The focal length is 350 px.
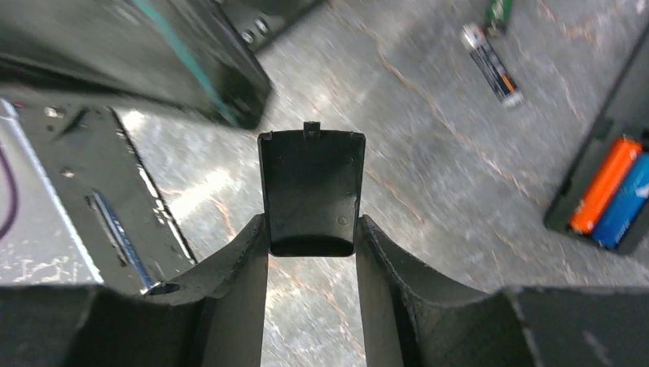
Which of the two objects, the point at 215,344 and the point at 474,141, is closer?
the point at 215,344

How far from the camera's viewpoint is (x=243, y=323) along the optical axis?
8.3 centimetres

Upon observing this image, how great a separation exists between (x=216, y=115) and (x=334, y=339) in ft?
0.679

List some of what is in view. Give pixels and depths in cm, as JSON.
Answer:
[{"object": "remote control", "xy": [617, 107], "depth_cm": 14.8}, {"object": "orange battery", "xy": [601, 188], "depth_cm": 15.6}]

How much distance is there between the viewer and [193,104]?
75 millimetres

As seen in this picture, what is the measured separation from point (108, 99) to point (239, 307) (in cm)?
5.4

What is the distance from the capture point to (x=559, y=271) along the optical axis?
18.0cm

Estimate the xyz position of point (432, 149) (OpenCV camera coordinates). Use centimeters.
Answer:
(5.8, -1.9, 19.1)

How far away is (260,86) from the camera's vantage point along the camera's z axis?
0.255ft

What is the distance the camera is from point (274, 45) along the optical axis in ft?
0.703

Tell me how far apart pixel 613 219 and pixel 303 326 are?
0.191 meters

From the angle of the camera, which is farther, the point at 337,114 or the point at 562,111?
the point at 337,114

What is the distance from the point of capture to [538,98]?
16.8cm

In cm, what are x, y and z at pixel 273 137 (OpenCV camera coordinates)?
(-1.8, -1.7, 12.6)

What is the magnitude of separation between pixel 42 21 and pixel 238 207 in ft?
0.632

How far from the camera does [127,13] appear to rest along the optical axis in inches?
2.51

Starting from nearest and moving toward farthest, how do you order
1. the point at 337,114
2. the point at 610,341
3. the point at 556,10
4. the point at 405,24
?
the point at 610,341
the point at 556,10
the point at 405,24
the point at 337,114

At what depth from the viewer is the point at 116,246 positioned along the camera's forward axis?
0.310 metres
